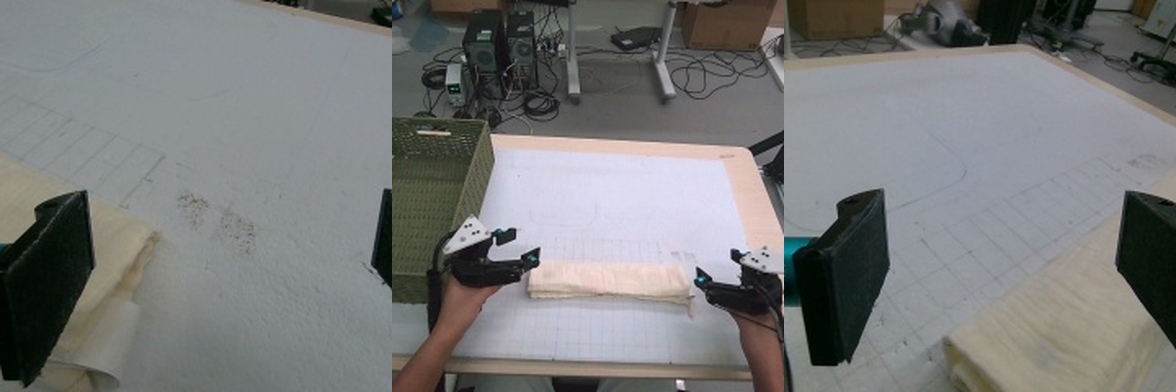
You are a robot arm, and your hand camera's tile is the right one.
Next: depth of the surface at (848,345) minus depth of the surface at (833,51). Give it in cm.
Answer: -199.6 cm
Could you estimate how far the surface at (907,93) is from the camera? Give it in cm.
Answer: 37.6 cm
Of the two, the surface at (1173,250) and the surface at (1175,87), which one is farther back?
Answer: The surface at (1175,87)
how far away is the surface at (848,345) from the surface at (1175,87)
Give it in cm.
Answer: 360.0 cm
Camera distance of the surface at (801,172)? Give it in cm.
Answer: 24.5 cm
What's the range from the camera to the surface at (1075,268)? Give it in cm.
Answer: 20.0 cm
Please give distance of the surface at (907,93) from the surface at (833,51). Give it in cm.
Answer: 201.3 cm
